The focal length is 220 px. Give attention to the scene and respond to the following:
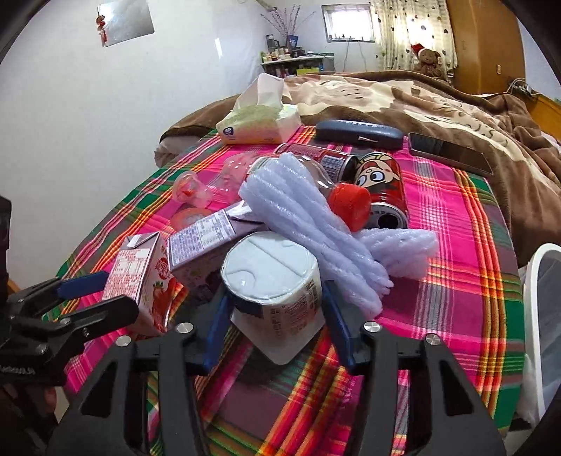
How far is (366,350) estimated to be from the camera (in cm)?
6.7

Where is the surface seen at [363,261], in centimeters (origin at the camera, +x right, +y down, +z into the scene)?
(5.0, 1.6, 11.6)

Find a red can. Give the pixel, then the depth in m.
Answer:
[380,186], 0.148 m

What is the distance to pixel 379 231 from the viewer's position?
13.2cm

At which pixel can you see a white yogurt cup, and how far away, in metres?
(275, 280), 0.098 metres

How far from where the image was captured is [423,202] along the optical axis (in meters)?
0.191

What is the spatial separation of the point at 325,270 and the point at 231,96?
87.5 cm

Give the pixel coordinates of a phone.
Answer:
[448, 152]

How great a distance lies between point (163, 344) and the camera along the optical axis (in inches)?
2.50

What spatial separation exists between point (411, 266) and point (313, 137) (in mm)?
293

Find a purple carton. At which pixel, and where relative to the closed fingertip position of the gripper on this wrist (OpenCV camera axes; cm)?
(207, 242), offset (-4.5, -3.1, 0.5)

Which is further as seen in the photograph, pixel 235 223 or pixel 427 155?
pixel 427 155

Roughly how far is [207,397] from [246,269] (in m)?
0.095

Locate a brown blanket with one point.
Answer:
[438,94]

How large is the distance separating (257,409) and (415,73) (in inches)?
64.61

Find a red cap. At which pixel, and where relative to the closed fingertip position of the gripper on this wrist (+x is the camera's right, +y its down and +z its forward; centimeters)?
(349, 205), offset (4.2, -5.3, -0.8)

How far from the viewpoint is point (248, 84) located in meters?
1.760

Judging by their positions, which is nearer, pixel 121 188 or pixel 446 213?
pixel 446 213

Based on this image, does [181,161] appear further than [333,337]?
Yes

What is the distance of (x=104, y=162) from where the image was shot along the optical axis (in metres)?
0.904

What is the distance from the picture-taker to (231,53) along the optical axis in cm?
142.8

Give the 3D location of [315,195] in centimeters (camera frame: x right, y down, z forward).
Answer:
(2.2, -2.1, 11.7)

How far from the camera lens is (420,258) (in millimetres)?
117
